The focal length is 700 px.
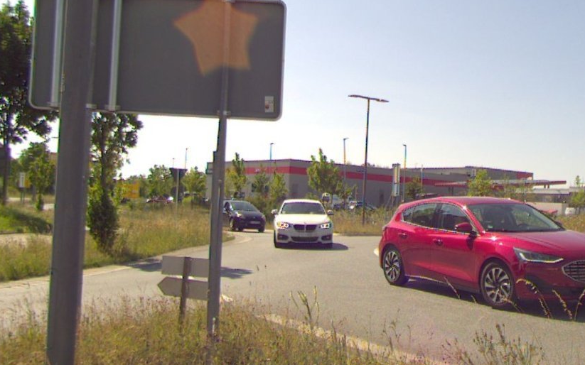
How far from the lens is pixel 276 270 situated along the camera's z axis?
12.9 m

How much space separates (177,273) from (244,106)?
4.84ft

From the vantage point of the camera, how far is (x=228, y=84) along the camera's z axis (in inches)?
213

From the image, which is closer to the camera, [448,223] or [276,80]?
[276,80]

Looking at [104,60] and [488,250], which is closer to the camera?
[104,60]

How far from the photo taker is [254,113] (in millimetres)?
5391

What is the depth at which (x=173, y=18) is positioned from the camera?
5.45 m

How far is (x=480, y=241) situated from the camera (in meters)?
9.30

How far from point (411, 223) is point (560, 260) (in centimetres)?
263

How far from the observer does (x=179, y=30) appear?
213 inches

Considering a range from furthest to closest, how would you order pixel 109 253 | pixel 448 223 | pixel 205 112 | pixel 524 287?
pixel 109 253 > pixel 448 223 > pixel 524 287 > pixel 205 112

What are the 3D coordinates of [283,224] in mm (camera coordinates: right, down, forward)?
(-233, 1207, 20875)

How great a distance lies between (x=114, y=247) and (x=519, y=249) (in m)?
10.0

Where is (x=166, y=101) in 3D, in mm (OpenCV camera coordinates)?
(-950, -593, 5457)

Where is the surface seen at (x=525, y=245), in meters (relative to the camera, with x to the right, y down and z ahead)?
(3.04, 0.79, 8.89)

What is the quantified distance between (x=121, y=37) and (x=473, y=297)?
603cm

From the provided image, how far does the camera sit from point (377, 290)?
999 centimetres

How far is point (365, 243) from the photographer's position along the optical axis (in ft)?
39.9

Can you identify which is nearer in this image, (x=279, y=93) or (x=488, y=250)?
(x=279, y=93)

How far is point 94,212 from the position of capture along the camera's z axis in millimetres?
16956

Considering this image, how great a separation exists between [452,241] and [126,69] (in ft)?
19.3

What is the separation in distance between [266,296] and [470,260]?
2.84m

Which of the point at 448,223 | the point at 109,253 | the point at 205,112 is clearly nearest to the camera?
the point at 205,112
